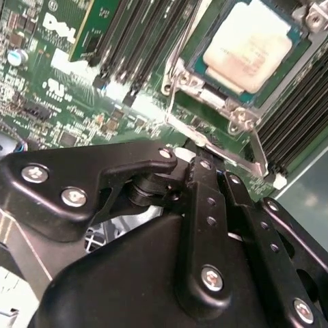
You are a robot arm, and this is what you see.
| camera distance difference point (9, 97) vs point (176, 173) (mm) | 76 |
| distant one of point (57, 35), point (79, 230) | point (57, 35) |
| depth order point (175, 22) vs point (281, 269) - farther | point (175, 22) |
| point (164, 40) depth estimate (mm) | 165 |
| depth at the cpu cover at (192, 81) (mm) | 174 |
| est. distance the cpu cover at (192, 81) to point (9, 97) (mm) | 127 |
| distance point (57, 35) to point (281, 269) (mm) | 176 |
